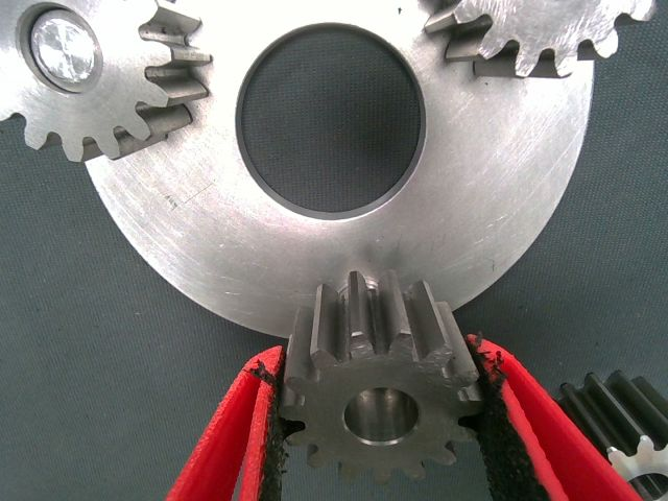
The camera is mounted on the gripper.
- If the camera pans left, does the smaller gear seen at column 523, row 39 leave the frame later or earlier than whatever is at the centre right now?
= earlier
- Shove the smaller gear seen at column 523, row 39 away from the larger gear seen at column 381, row 373: does it go left or right in this picture?
= right
